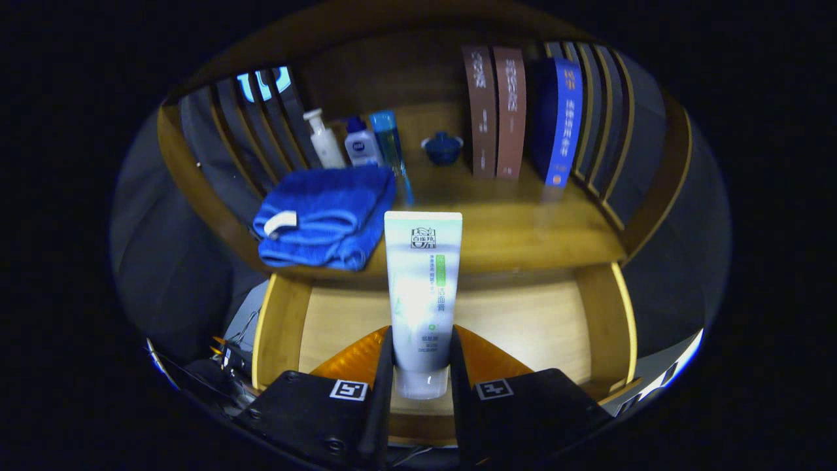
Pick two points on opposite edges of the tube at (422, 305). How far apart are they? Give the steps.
Physical size ≈ 3.6 cm
Endpoints: (390, 305), (454, 305)
Size in pixels = 454 - 390 = 64 px
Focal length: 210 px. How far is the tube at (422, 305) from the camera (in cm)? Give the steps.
Depth = focal length · physical size / size in pixels = 210 · 3.6 / 64 = 11.8 cm
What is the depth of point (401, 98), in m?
0.337
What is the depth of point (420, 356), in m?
0.117
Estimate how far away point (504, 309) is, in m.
0.298
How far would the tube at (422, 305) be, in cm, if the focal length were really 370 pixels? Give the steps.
Depth = focal length · physical size / size in pixels = 370 · 3.6 / 64 = 20.8 cm
